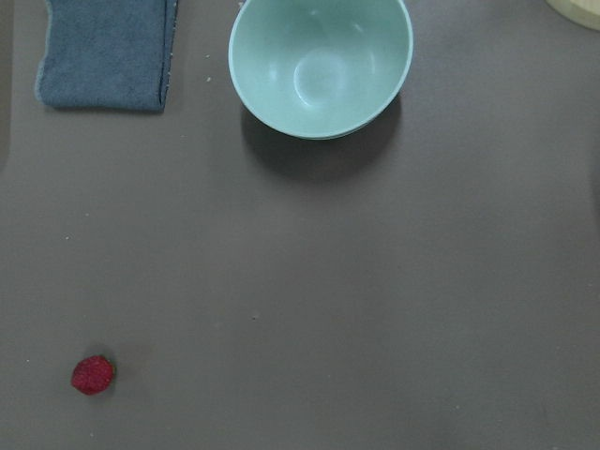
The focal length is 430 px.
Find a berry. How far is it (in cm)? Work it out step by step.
Pixel: (92, 377)
Edges: (78, 364), (108, 385)
Size in the image = sqrt((108 - 78)^2 + (385 - 364)^2) = 37 px
Physical size ≈ 3.0 cm
Depth = focal length * physical size / size in the image = 430 * 3.0 / 37 = 34.9 cm
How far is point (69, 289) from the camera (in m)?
0.39
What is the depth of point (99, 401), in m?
0.38
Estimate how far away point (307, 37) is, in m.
0.36
